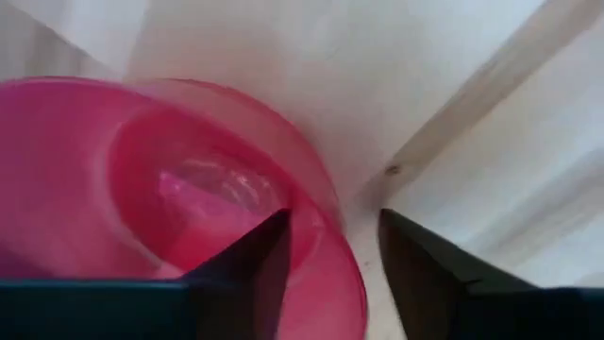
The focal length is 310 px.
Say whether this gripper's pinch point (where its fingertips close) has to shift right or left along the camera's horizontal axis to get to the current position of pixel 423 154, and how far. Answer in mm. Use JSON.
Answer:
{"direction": "right", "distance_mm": 28}

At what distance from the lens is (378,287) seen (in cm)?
13.1

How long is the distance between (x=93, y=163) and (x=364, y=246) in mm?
108

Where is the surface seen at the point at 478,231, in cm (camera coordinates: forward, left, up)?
(11.0, -6.3, -2.1)

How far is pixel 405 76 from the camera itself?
0.291ft

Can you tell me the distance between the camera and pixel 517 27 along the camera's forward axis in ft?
0.258

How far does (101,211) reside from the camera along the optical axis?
0.125m

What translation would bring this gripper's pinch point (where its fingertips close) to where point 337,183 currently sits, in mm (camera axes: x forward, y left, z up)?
(0, -2, 15)

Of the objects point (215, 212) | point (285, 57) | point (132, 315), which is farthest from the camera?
point (215, 212)

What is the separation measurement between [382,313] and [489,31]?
0.118 m

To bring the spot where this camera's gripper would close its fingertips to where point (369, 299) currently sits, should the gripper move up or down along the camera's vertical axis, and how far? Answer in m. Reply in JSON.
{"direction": "down", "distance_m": 0.037}

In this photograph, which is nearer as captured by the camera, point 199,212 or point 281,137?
point 281,137

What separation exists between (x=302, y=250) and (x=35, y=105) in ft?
0.340

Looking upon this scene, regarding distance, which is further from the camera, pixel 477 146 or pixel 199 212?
pixel 199 212

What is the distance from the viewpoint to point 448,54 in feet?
0.276

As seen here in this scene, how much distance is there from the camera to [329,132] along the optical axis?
10.1 cm

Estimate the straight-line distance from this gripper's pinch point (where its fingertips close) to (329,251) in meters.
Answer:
0.012

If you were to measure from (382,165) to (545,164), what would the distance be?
0.050m

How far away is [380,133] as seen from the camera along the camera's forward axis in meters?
0.098

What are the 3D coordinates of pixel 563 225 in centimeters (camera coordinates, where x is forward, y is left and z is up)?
(10.4, -8.9, -1.8)

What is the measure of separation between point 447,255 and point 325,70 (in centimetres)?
6.1

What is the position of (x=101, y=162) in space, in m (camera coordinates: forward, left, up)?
(0.113, 0.076, 0.004)

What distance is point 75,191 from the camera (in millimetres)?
119

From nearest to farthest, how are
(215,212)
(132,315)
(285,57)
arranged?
(132,315)
(285,57)
(215,212)

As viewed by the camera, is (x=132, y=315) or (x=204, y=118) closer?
(x=132, y=315)

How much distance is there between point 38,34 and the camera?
0.102 m

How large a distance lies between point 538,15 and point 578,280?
0.321 ft
